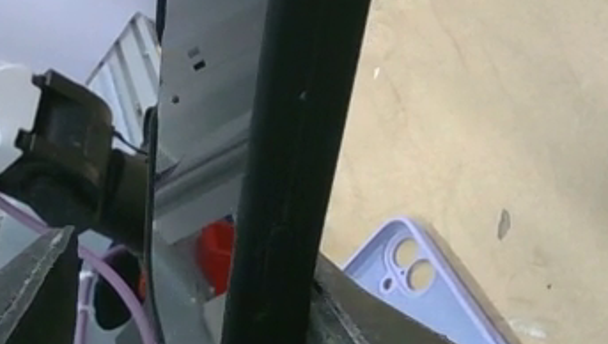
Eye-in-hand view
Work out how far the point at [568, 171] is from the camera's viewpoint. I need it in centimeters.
36.7 cm

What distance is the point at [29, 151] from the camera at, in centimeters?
45.9 cm

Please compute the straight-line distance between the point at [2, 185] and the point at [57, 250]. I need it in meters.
0.391 m

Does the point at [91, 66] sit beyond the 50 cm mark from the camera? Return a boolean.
True

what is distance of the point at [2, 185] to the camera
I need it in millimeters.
479 mm

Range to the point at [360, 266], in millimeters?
428 mm

